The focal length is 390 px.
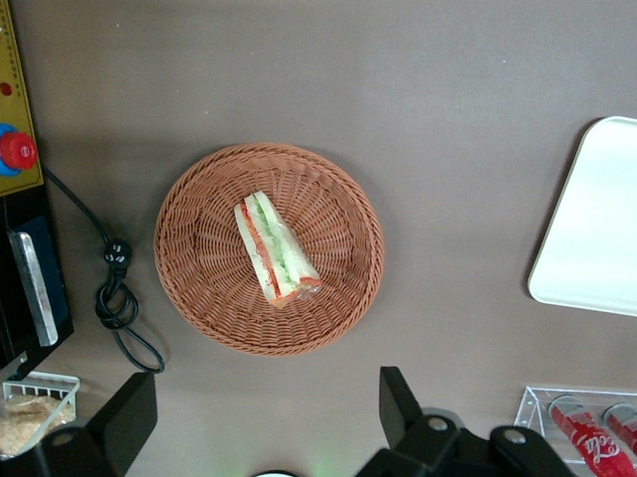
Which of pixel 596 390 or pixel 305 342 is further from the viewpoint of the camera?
pixel 596 390

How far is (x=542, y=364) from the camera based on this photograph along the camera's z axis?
0.618 meters

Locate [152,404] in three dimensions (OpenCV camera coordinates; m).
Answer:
(-0.062, 0.059, 0.140)

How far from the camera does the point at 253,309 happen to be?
0.568m

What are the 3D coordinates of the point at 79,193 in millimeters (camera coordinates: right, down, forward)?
(-330, -68, 523)

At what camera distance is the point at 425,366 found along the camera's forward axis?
24.38 inches

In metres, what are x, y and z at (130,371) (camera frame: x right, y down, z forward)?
(-0.309, 0.208, 0.623)

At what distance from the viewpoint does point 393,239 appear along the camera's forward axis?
0.545 m

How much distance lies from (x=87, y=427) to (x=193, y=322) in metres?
0.435

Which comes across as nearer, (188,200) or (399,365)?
(188,200)

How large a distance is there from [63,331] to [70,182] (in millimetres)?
213

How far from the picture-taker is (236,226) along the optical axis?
1.700 ft

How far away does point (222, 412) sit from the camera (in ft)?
2.141

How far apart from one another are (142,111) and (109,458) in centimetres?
46.9

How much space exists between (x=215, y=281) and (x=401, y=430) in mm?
471

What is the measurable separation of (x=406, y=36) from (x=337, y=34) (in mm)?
82

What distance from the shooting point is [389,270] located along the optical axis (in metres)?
0.561

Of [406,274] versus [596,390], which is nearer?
[406,274]

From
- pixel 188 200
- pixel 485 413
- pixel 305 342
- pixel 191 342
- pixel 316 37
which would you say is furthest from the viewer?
pixel 485 413

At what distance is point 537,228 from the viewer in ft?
1.767

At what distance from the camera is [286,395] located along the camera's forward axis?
63.9 centimetres

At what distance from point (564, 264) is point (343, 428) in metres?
0.440

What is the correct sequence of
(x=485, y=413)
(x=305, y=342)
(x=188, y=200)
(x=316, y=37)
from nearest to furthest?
(x=316, y=37) < (x=188, y=200) < (x=305, y=342) < (x=485, y=413)
